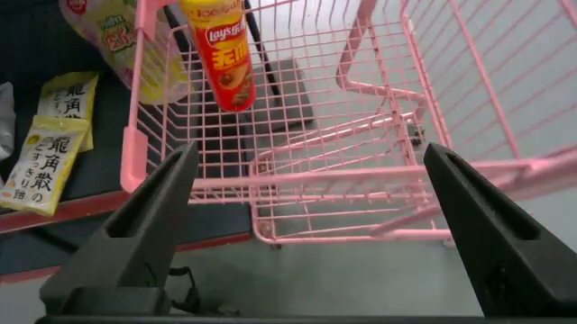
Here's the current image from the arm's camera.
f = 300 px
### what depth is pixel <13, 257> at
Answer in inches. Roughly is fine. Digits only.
39

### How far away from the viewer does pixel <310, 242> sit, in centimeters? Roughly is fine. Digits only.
87

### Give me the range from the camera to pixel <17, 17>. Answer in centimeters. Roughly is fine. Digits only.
53

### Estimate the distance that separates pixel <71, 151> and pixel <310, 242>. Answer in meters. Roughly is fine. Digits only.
0.62

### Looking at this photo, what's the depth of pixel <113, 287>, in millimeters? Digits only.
64

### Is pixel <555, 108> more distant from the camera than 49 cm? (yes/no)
yes

